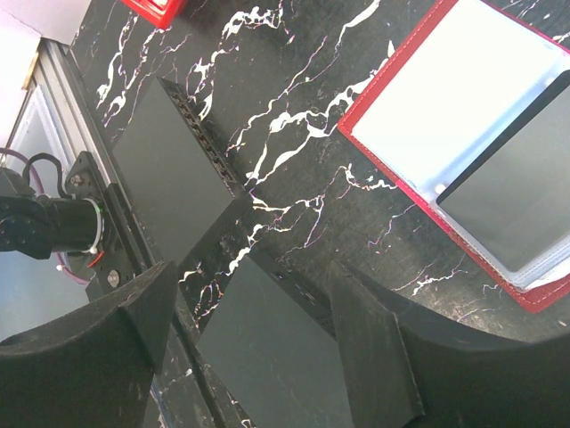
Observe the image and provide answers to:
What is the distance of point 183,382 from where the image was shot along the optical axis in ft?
1.211

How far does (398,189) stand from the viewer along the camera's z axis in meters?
0.250

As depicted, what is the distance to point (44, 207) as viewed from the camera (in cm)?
36.9

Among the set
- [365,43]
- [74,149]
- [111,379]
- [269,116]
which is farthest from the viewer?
[74,149]

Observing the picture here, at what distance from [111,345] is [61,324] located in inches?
0.51

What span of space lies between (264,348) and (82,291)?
0.326 m

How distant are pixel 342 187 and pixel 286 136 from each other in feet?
0.208

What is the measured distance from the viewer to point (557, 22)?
20.5 centimetres

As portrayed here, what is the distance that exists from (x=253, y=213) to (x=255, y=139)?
6.1 centimetres

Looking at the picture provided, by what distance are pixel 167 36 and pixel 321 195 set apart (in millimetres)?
248

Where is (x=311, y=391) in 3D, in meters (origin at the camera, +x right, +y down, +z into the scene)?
(0.017, 0.117, 0.253)

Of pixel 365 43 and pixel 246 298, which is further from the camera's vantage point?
pixel 246 298

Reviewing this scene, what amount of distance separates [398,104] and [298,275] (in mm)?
137

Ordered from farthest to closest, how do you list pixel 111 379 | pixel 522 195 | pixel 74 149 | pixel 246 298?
pixel 74 149 > pixel 246 298 > pixel 522 195 > pixel 111 379

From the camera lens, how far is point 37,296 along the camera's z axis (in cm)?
56.9

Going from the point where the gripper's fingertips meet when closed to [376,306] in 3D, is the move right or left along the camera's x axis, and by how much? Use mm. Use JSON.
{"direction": "right", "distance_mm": 35}

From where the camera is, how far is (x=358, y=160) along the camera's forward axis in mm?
265

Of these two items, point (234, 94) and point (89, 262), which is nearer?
point (234, 94)

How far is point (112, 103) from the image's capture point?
44.9 cm

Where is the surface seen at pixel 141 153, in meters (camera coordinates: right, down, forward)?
(-0.141, -0.059, 0.369)

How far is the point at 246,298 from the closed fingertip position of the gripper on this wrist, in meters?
0.146

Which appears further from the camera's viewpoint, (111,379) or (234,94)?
(234,94)

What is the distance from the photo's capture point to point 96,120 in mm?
472

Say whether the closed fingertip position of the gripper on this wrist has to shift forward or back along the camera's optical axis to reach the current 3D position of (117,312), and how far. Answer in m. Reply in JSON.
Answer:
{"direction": "back", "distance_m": 0.060}

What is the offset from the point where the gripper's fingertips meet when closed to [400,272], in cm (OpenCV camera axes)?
(8.5, 1.6, 9.9)

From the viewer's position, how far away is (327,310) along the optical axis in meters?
0.269

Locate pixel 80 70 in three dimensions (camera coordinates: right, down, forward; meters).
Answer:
(-0.275, -0.192, 0.499)
